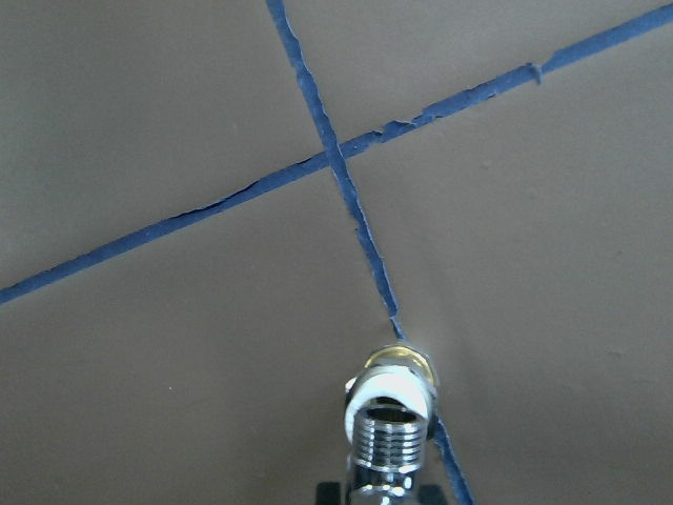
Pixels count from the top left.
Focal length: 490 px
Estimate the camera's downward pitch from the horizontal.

79 degrees

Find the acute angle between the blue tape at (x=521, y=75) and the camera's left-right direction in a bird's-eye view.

21 degrees

